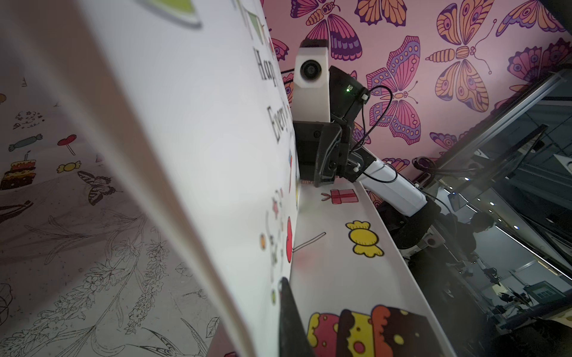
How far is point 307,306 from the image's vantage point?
0.100 metres

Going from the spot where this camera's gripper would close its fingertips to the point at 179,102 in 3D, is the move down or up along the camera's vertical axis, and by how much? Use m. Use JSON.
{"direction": "up", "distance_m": 0.064}

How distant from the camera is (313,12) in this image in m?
0.586

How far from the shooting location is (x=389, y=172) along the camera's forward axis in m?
0.361

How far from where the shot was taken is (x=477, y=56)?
550mm

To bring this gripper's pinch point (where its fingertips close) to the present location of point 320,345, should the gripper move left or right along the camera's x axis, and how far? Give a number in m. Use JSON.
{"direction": "right", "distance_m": 0.018}

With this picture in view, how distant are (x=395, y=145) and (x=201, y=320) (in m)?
0.692

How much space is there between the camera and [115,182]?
1.496 feet

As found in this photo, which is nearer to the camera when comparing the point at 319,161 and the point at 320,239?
the point at 320,239

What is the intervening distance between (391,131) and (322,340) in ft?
2.265

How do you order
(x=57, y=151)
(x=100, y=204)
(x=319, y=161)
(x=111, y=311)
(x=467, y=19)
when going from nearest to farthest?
(x=319, y=161) < (x=111, y=311) < (x=57, y=151) < (x=100, y=204) < (x=467, y=19)

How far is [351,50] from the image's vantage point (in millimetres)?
597

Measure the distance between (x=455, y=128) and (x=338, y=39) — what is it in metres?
0.439

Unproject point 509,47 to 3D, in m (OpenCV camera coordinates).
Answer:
(0.617, -0.315, 0.532)

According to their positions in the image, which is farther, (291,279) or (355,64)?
(355,64)

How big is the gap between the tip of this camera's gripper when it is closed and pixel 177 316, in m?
0.367

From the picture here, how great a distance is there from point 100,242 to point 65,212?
8.0cm

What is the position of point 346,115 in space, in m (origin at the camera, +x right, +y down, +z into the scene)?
(0.101, -0.081, 0.294)

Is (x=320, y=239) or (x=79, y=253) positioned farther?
(x=79, y=253)

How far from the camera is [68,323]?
0.272 m

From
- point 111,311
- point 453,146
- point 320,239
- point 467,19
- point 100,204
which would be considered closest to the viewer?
point 320,239

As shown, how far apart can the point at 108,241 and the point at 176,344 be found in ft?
0.684

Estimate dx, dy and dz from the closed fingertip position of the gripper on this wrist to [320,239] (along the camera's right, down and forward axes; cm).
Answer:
(3.1, -0.7, 5.0)

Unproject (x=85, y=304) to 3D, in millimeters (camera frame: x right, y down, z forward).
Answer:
(-280, 179, 294)

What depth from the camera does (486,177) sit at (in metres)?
0.492

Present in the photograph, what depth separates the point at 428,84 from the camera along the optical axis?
0.591 metres

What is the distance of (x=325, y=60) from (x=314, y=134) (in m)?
0.071
